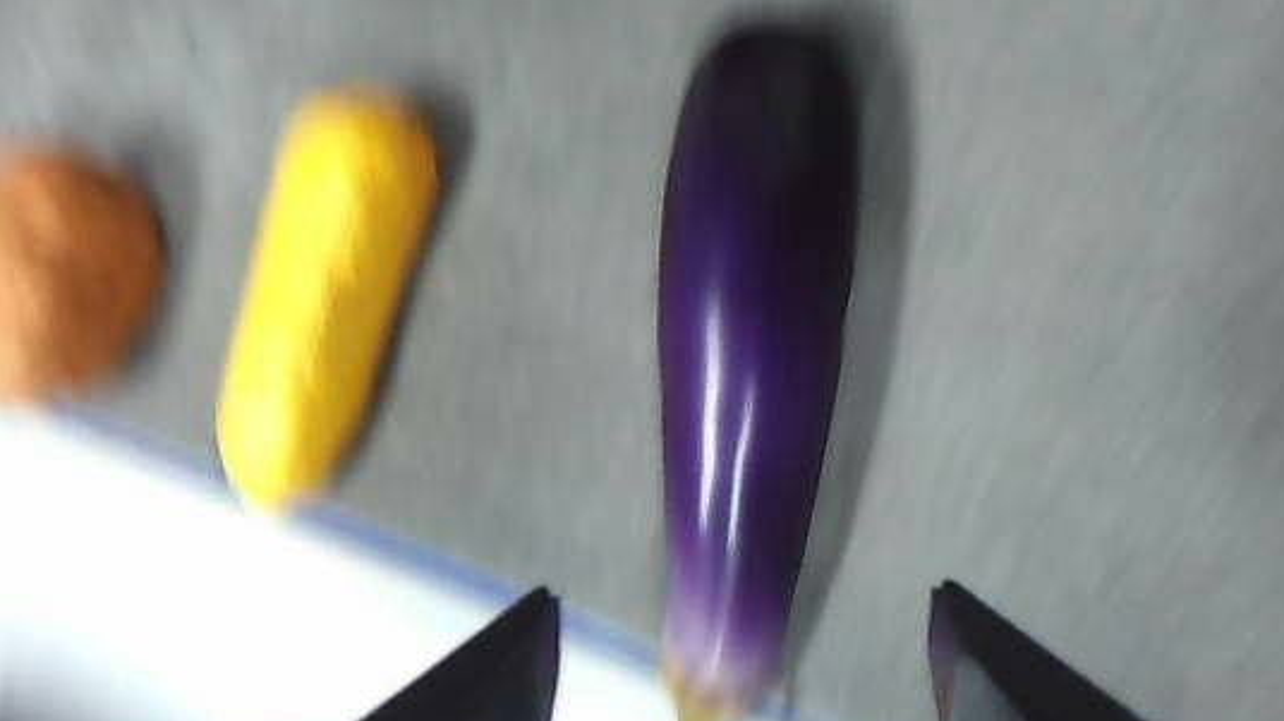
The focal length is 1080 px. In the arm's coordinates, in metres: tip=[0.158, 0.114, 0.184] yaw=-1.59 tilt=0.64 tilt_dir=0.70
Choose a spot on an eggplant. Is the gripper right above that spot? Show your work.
Eggplant: pixel (753, 367)
Going straight down, the gripper lands at: (1032, 537)
Gap right in the image ≈ -0.055 m
Gap up in the image ≈ 0.041 m
Image right, in the arm's axes = (cos(yaw), sin(yaw)) = (cos(-1.59), sin(-1.59)) = (-0.019, -1.000)
Image up, in the arm's axes = (-sin(yaw), cos(yaw)) = (1.000, -0.019)
Move = gap right × image right + gap up × image up = -0.055 × (-0.019, -1.000) + 0.041 × (1.000, -0.019) = (0.042, 0.054) m
Target = tip + move = (0.158, 0.114) + (0.042, 0.054) = (0.200, 0.168) m
Distance to move = √(0.042² + 0.054²) = 0.068 m
Lined up (within 0.02 m)? 0.068 ≥ 0.02, so no
